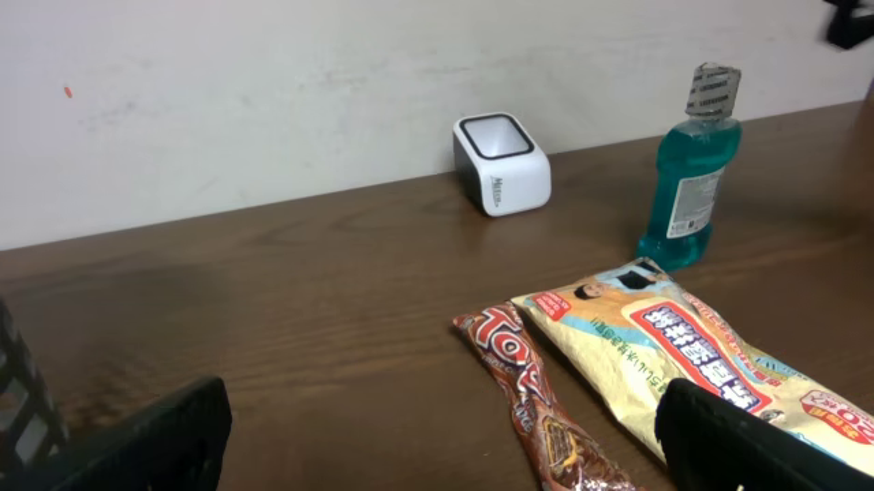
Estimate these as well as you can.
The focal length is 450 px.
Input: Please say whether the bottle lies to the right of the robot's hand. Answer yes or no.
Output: Yes
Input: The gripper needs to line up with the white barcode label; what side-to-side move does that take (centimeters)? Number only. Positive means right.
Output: +21.3
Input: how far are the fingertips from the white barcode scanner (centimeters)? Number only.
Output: 43.1
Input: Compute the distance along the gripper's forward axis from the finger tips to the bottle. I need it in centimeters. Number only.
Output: 27.5
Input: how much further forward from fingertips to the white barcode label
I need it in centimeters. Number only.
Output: 28.0
